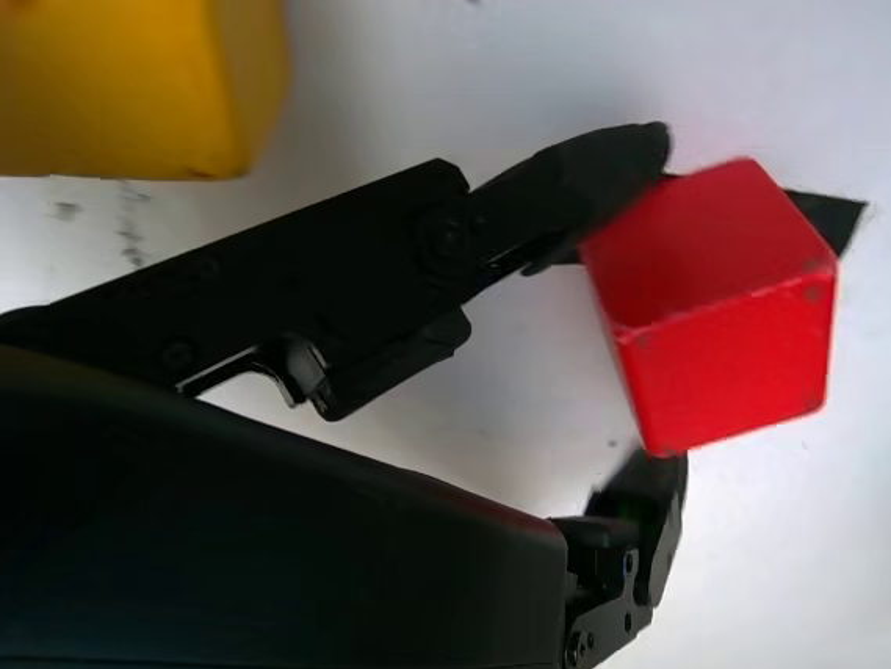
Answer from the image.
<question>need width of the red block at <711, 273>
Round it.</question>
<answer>~5 cm</answer>
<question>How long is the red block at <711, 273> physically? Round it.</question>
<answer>~6 cm</answer>
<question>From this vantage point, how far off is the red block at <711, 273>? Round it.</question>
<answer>~13 cm</answer>
